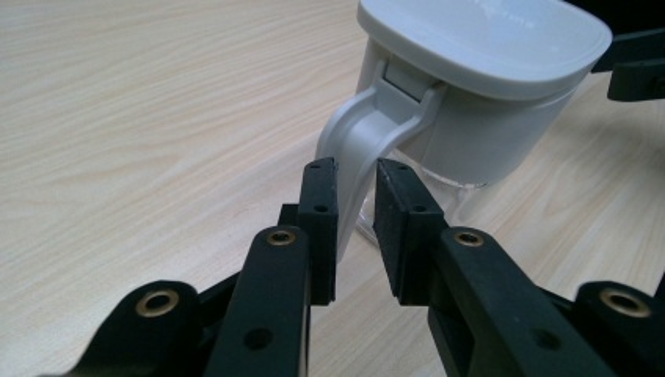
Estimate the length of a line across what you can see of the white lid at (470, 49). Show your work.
Actual span ≈ 7.3 cm
Edges: (389, 49), (606, 49)
Span in the image = 606 − 389 = 217 px
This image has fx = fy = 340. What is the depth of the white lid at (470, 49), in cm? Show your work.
Distance = focal length × actual span ÷ span in the image = 340 × 7.3 ÷ 217 = 11.4 cm
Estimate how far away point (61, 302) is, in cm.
15.0
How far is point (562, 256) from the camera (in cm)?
19.9
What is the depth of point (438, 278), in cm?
7.7
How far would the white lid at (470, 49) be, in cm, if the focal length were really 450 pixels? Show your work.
Distance = focal length × actual span ÷ span in the image = 450 × 7.3 ÷ 217 = 15.1 cm
